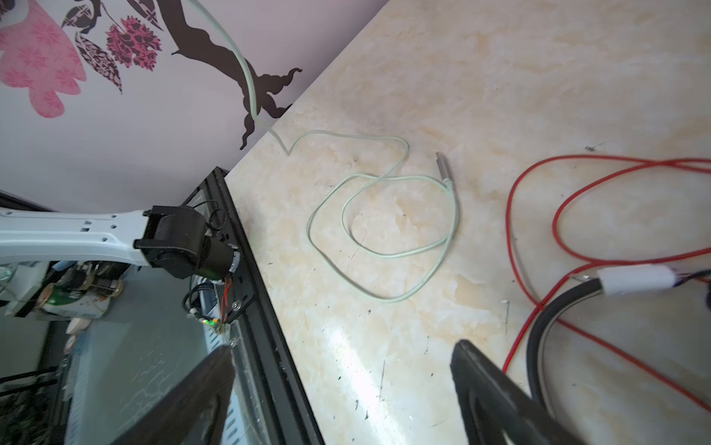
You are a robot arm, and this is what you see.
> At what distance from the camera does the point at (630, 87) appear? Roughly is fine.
0.29 meters
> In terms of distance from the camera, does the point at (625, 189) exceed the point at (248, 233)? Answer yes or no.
No
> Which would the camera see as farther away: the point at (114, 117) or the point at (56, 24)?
The point at (114, 117)
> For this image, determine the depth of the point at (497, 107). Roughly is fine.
0.35 meters
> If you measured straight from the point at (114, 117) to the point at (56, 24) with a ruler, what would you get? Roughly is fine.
0.15 meters
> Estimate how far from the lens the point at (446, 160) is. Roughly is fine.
0.36 meters
